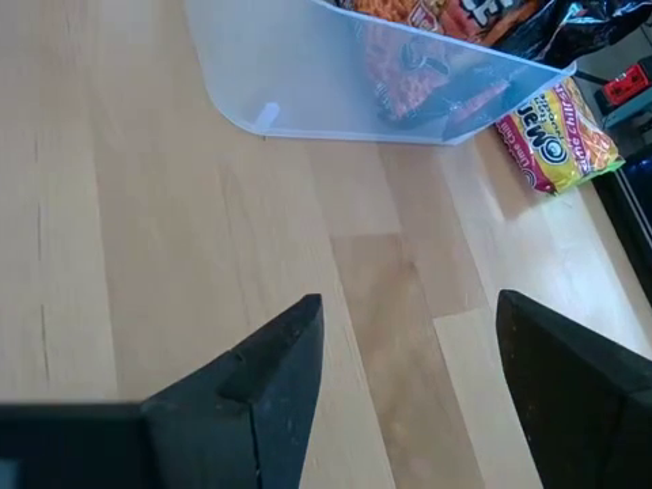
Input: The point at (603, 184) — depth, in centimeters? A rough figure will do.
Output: around 37 centimeters
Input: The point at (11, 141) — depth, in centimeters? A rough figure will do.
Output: around 16 centimeters
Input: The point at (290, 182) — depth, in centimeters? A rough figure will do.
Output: around 21 centimeters
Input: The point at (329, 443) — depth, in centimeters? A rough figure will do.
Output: around 17 centimeters
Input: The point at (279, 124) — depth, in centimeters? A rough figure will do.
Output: around 22 centimeters
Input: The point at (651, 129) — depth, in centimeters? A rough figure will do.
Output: around 234 centimeters
